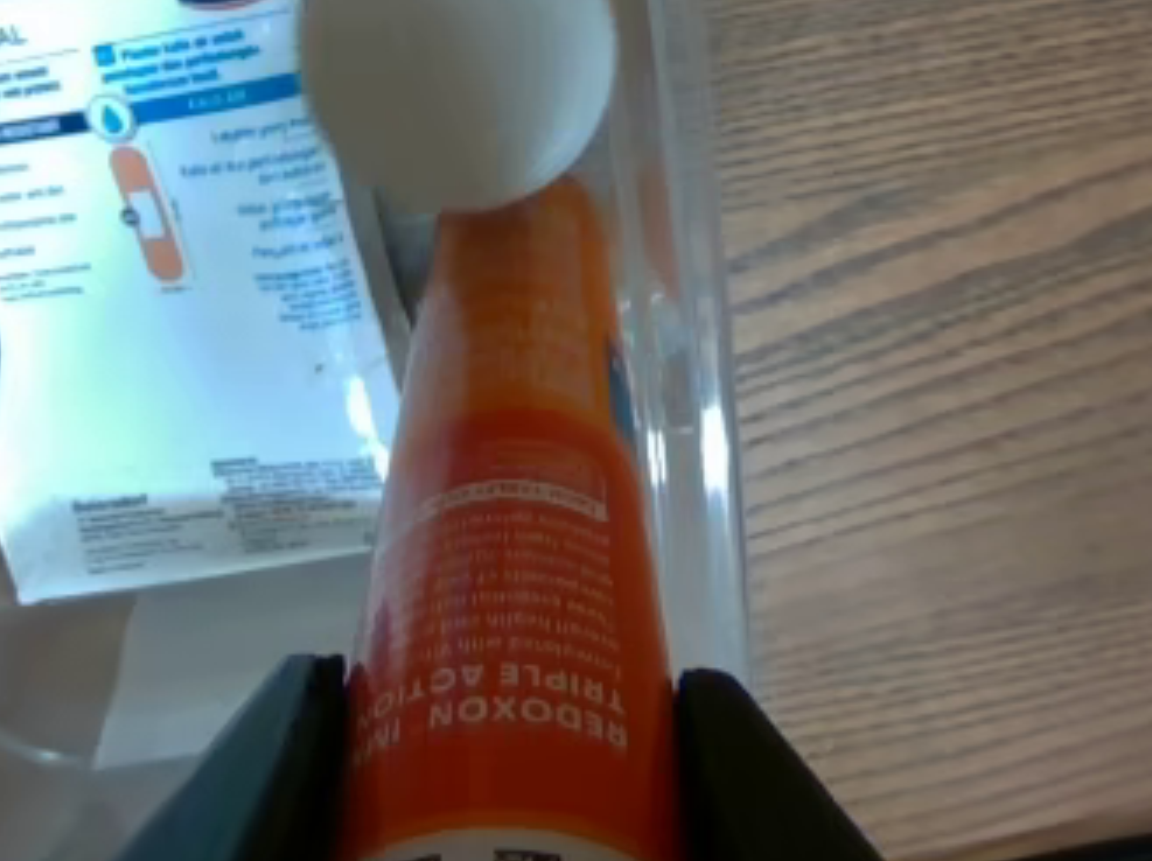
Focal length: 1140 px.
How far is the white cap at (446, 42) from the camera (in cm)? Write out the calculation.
Real span: about 2.9 cm
Edge pixels: (302, 42), (614, 42)
Span in the image = 614 - 302 = 312 px
Depth = focal length * real span / span in the image = 1140 * 2.9 / 312 = 10.6 cm
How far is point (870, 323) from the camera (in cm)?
24.6
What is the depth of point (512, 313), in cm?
11.9
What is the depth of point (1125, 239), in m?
0.241
